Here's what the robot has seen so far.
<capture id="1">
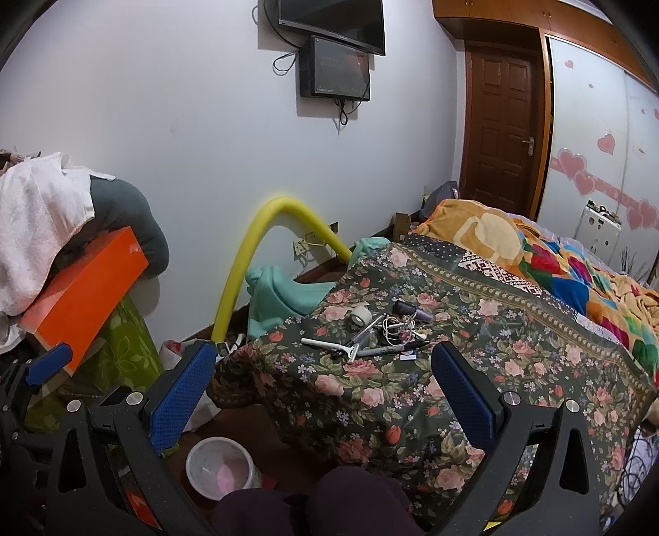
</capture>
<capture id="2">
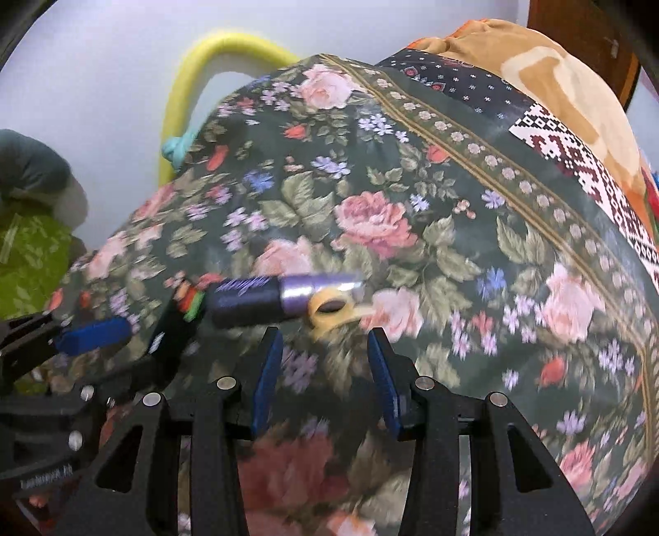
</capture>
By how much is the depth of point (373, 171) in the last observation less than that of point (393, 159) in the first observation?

54.5 inches

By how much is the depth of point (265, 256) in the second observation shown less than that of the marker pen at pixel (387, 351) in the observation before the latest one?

10.4 inches

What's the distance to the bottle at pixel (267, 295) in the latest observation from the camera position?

5.1 inches

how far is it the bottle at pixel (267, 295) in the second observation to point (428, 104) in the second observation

8.6 inches

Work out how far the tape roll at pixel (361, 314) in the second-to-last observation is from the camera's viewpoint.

17.7 inches

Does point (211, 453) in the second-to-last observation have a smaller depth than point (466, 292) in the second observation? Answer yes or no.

no

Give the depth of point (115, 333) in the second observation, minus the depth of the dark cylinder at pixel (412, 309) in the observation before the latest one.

-14.5 inches

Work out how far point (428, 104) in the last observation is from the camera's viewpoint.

7.3 inches

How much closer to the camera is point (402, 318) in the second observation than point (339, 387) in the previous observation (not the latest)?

8.7 inches

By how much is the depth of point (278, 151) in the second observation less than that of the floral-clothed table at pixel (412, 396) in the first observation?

6.8 inches

